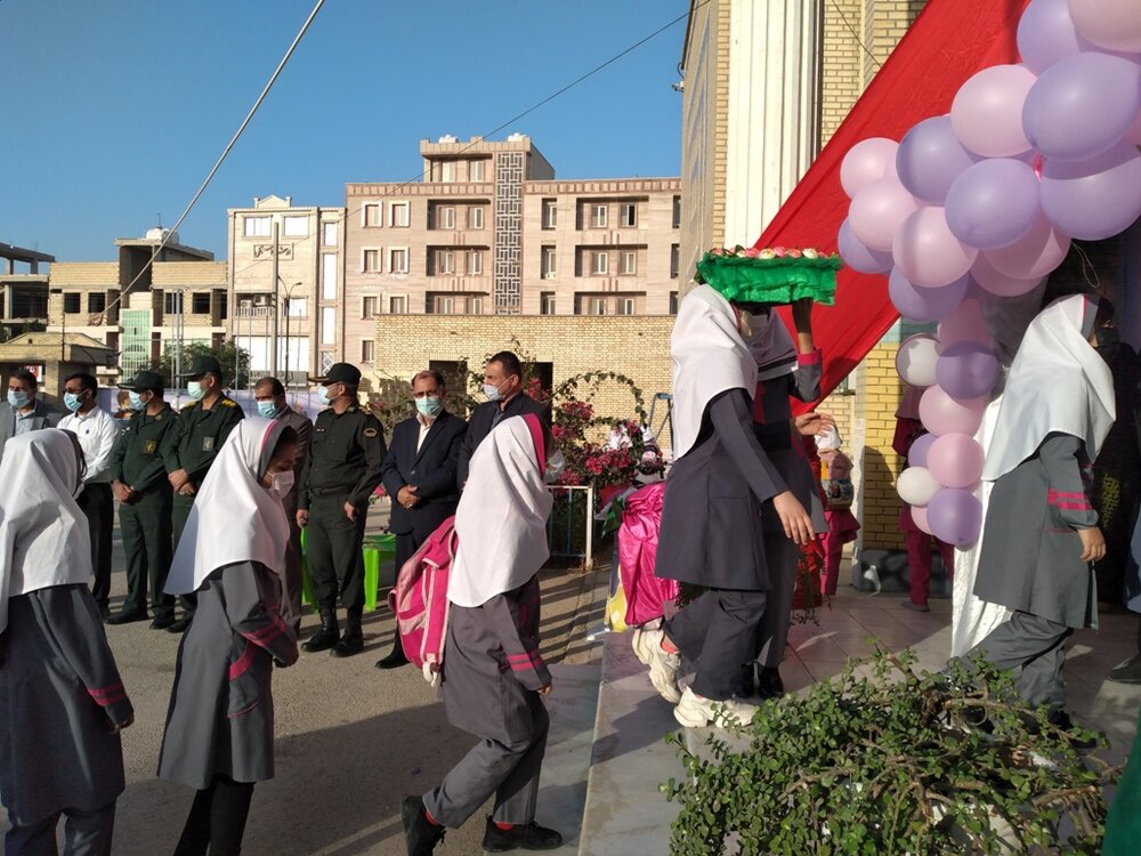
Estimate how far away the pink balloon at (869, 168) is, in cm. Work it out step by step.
Edges: (897, 142), (849, 198)
Real size ~ 35.8 cm
Size in the image = sqrt((897 - 849)**2 + (198 - 142)**2) = 74 px
Focal length ~ 940 px
Distance from the camera = focal length * real size / size in the image = 940 * 35.8 / 74 = 454.8 cm
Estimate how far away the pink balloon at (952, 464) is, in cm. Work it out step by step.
Edges: (926, 460), (984, 460)
Real size ~ 27.2 cm
Size in the image = 984 - 926 = 58 px
Distance from the camera = focal length * real size / size in the image = 940 * 27.2 / 58 = 440.8 cm
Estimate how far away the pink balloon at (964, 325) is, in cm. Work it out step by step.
Edges: (937, 330), (989, 330)
Real size ~ 24.7 cm
Size in the image = 989 - 937 = 52 px
Distance from the camera = focal length * real size / size in the image = 940 * 24.7 / 52 = 446.5 cm
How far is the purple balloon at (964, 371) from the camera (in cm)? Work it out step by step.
Edges: (935, 371), (1001, 371)
Real size ~ 30.2 cm
Size in the image = 1001 - 935 = 66 px
Distance from the camera = focal length * real size / size in the image = 940 * 30.2 / 66 = 430.1 cm
